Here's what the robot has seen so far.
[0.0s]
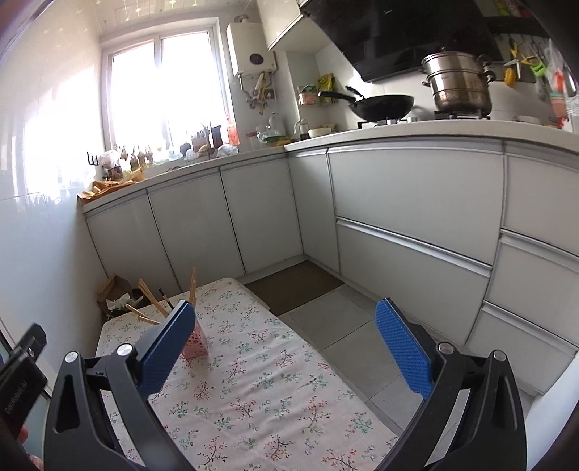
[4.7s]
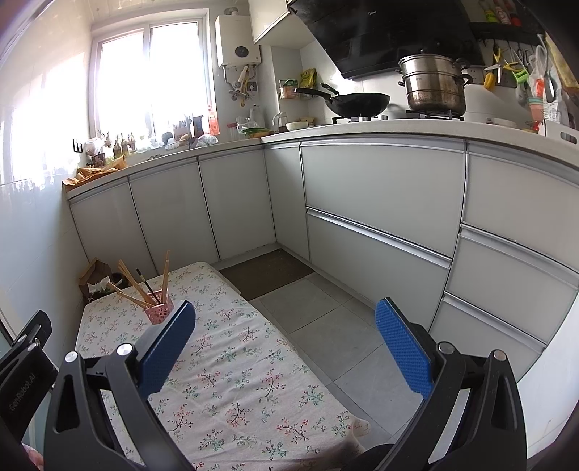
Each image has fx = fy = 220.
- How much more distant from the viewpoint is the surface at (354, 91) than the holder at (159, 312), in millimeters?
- ~657 mm.
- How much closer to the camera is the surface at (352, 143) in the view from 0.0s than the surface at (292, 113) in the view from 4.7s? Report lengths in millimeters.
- 735 mm.
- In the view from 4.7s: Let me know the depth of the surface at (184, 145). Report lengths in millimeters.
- ~1366 mm.
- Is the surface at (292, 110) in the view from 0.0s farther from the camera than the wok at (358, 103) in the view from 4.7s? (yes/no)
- Yes.
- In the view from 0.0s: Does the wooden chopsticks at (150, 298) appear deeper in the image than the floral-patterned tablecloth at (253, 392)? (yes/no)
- Yes.
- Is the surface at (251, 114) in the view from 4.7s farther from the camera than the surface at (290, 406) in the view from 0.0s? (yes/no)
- Yes.
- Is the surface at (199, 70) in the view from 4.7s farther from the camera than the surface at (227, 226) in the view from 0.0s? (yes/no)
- Yes.
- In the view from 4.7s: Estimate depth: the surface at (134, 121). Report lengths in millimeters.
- ~1281 mm.
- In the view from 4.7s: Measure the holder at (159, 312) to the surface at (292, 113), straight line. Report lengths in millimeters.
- ~1562 mm.
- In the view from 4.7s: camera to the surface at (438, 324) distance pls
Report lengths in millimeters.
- ~574 mm.
